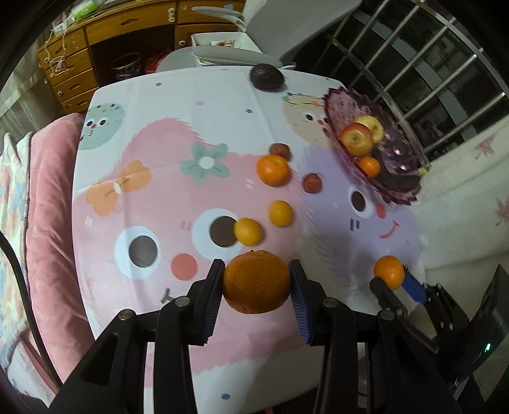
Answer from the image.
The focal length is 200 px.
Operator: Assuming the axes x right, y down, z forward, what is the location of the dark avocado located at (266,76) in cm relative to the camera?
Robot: (2.4, -27.0, 31.1)
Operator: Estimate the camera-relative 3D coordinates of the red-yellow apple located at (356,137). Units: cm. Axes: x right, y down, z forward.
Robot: (18.9, -14.5, 30.6)
